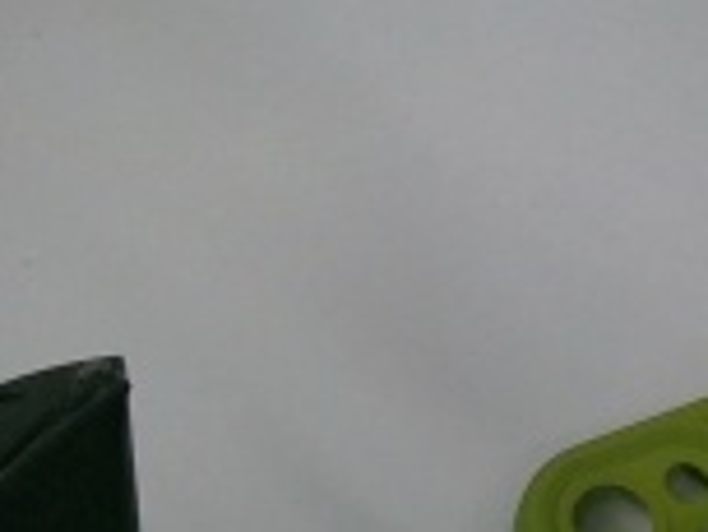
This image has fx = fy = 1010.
Depth reading at the spot at pixel (201, 90) in centimetres?

24.2

Compare the depth of the spot at pixel (178, 497) and the spot at pixel (668, 2). Which is farther?

spot at pixel (668, 2)

Estimate how far the spot at pixel (705, 367) lies from the spot at pixel (395, 497) in the physical scene. (in centimetres)

6.2

